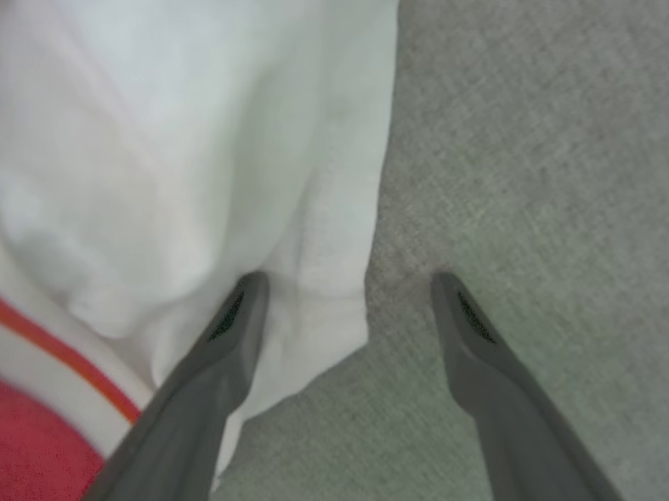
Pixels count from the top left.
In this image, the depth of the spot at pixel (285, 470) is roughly 0.11 m.
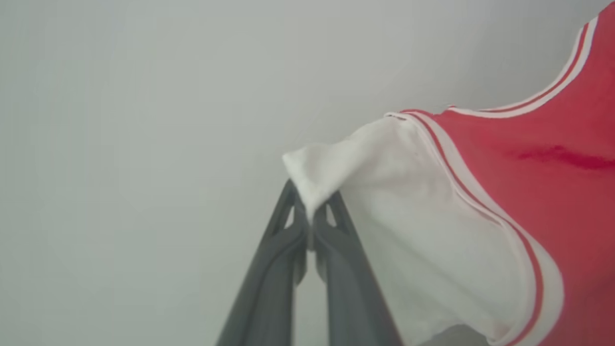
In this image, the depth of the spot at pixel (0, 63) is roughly 0.30 m.
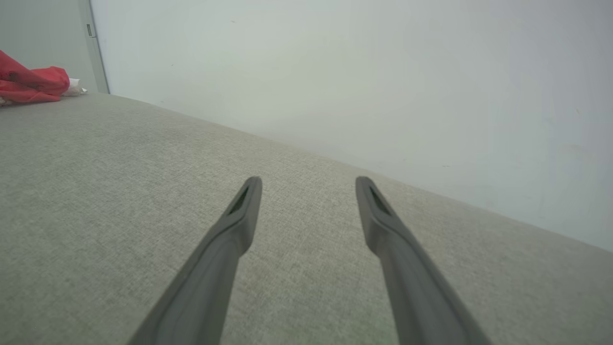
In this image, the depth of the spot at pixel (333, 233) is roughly 0.17 m.
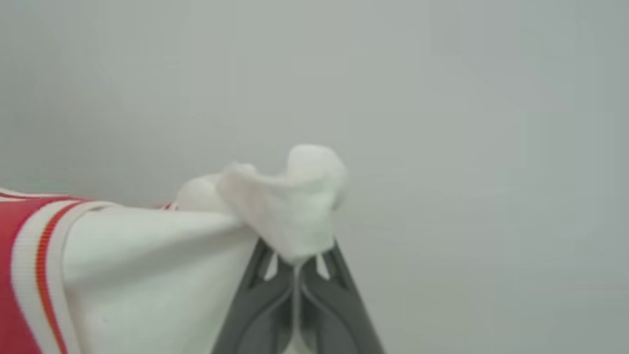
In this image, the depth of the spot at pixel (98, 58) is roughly 0.39 m.
